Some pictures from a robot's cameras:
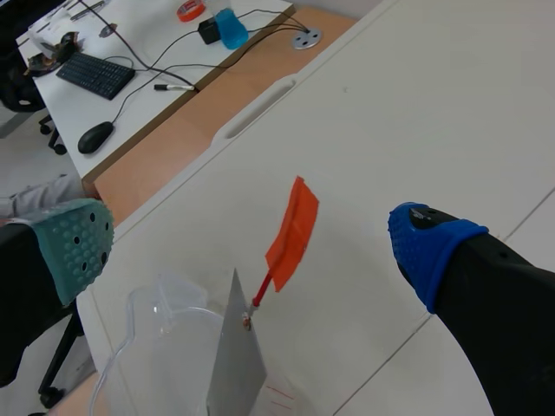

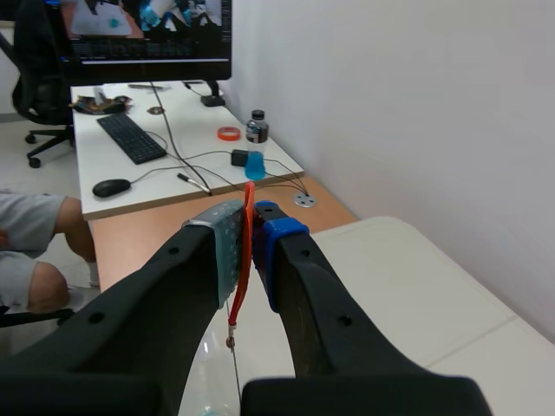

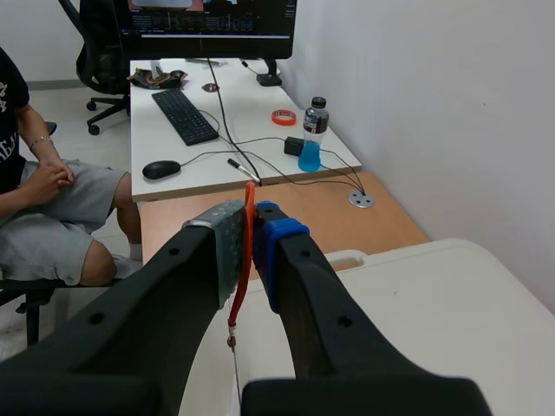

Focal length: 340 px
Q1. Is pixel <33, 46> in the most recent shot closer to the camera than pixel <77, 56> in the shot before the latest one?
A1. nope

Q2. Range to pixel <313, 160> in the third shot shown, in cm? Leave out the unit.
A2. 102.9

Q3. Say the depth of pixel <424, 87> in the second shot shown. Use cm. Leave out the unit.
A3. 70.3

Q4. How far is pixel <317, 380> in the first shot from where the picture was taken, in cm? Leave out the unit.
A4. 22.3

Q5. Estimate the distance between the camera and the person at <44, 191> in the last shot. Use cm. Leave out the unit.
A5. 97.8

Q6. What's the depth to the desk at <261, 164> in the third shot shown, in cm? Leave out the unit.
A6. 103.8

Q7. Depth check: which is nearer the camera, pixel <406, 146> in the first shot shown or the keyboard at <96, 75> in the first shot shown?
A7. pixel <406, 146> in the first shot shown

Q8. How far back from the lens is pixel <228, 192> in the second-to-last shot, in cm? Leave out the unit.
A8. 105.0

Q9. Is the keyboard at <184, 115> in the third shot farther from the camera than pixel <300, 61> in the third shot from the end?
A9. yep

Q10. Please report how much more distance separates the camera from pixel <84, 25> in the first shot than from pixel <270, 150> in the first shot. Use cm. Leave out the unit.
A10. 98.2

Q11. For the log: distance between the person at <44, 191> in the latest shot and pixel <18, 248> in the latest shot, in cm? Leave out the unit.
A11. 17.1

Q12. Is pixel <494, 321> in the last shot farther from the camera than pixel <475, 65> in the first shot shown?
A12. yep

